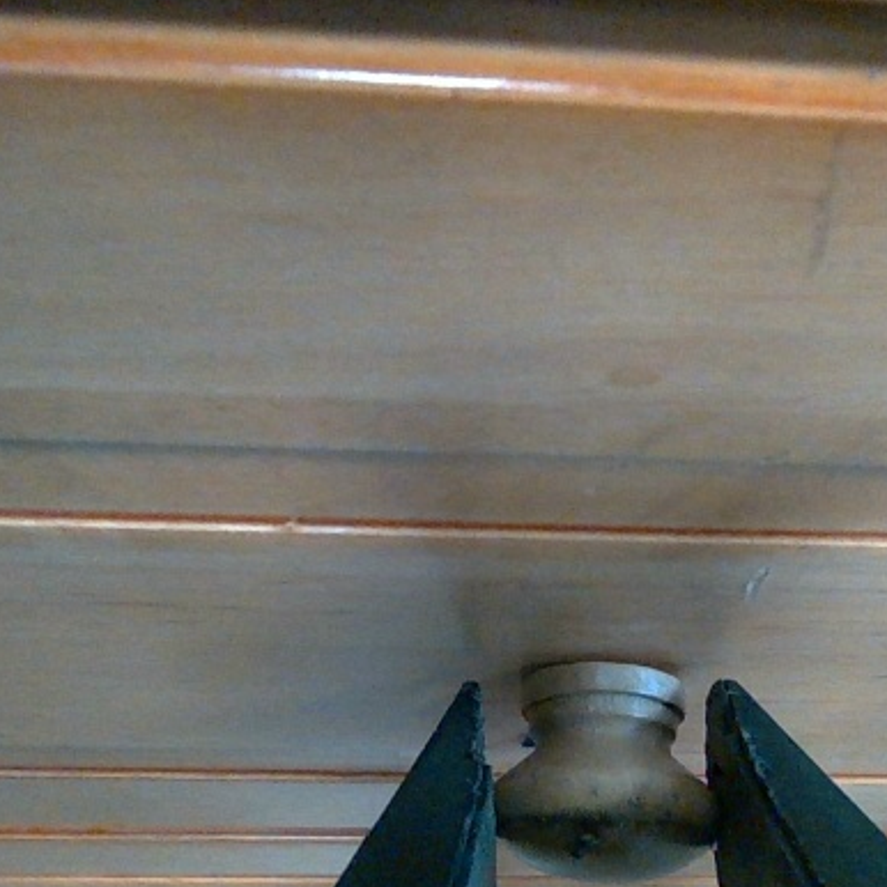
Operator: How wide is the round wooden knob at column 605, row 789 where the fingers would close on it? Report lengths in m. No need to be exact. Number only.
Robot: 0.02
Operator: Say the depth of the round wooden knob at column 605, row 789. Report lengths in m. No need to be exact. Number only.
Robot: 0.09
